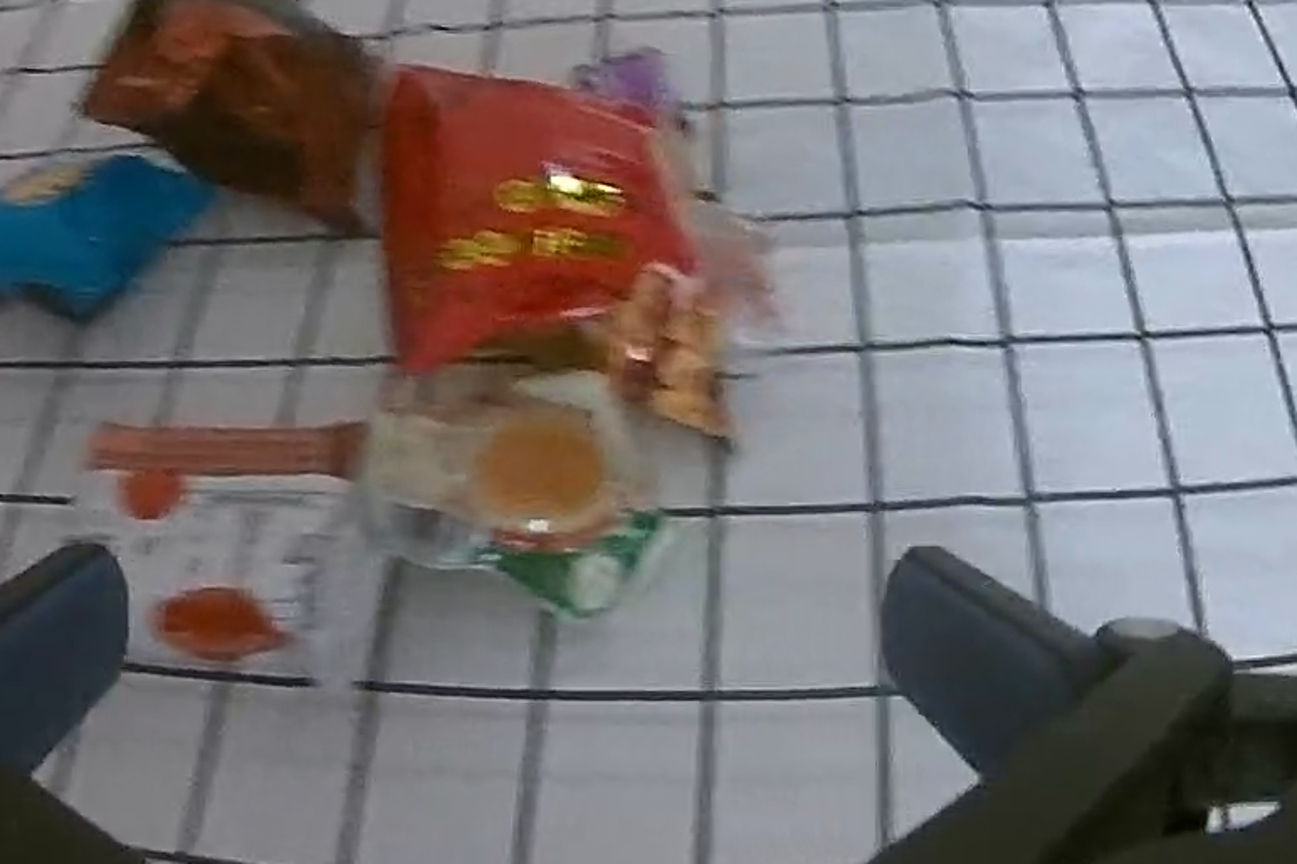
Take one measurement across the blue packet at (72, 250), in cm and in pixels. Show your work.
Physical size ~ 4.3 cm
Edges: (43, 169), (96, 315)
Apparent size = sqrt((96 - 43)**2 + (315 - 169)**2) = 155 px
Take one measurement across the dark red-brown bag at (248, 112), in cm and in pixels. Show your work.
Physical size ~ 5.7 cm
Edges: (217, 183), (297, 3)
Apparent size = sqrt((297 - 217)**2 + (183 - 3)**2) = 197 px
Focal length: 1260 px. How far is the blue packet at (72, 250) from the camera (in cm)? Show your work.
Depth = focal length * physical size / apparent size = 1260 * 4.3 / 155 = 35.0 cm
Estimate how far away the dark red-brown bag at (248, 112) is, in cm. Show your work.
Depth = focal length * physical size / apparent size = 1260 * 5.7 / 197 = 36.5 cm
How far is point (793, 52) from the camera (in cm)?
38.1
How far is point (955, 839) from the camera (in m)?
0.062
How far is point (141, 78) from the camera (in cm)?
32.8
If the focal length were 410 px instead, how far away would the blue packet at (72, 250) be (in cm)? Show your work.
Depth = focal length * physical size / apparent size = 410 * 4.3 / 155 = 11.4 cm
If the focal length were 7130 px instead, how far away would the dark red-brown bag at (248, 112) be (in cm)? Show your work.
Depth = focal length * physical size / apparent size = 7130 * 5.7 / 197 = 206.3 cm
